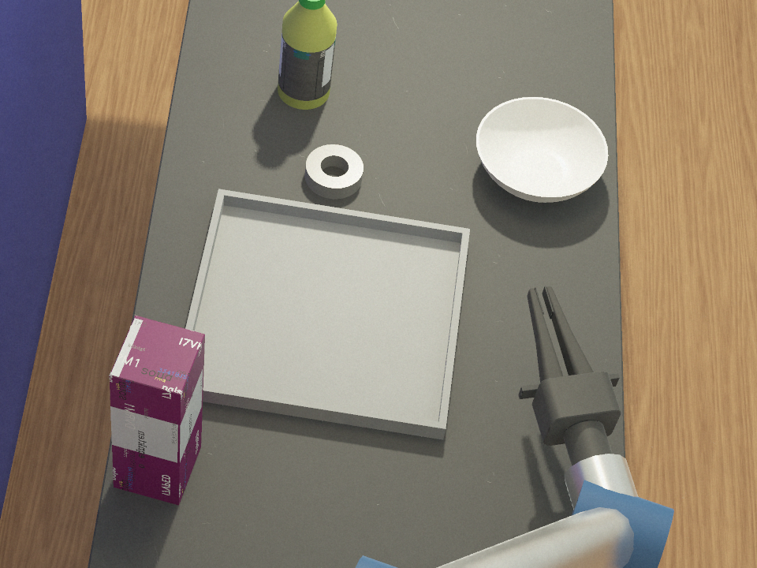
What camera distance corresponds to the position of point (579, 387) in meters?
1.769

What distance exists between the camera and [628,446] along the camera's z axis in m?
2.813

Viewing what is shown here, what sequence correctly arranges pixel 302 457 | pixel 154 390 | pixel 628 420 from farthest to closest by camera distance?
pixel 628 420
pixel 302 457
pixel 154 390

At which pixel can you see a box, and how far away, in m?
(157, 409), 1.665 m

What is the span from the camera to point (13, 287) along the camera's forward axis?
252.9cm

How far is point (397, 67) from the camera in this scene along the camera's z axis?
2185mm

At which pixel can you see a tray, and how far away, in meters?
[330,313], 1.949 meters

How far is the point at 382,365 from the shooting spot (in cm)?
191.4

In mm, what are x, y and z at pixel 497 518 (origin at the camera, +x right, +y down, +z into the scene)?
(119, 235, 1819)

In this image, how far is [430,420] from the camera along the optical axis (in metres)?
1.857

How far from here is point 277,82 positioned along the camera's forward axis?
7.057ft

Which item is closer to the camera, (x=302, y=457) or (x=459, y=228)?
(x=302, y=457)

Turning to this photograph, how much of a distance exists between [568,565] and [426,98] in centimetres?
77.0

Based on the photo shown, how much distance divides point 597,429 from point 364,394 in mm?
264

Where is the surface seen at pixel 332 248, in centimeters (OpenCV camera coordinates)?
(-5.1, -4.0, 200.4)

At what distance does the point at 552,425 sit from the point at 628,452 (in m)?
1.080

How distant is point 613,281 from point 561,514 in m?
0.312

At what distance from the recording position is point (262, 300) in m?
1.951

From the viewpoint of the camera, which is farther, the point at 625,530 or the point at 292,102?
the point at 292,102
